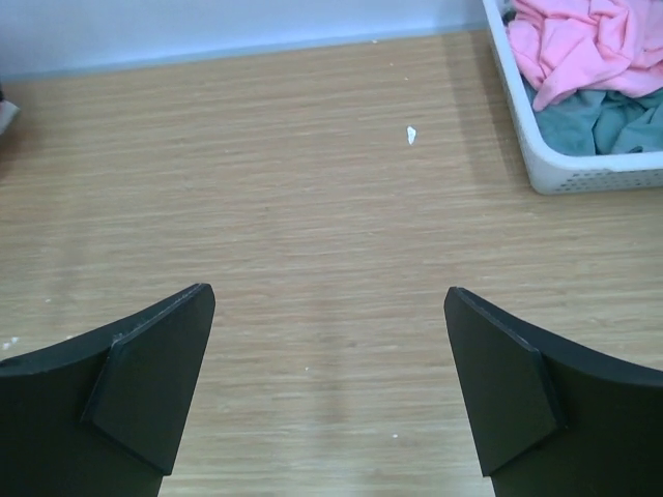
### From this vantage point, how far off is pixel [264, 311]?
16.9 inches

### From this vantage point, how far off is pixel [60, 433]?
2.7 inches

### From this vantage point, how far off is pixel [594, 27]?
17.7 inches

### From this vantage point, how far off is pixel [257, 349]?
16.3 inches

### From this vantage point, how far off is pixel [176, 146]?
21.6 inches

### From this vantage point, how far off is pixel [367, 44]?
23.7 inches

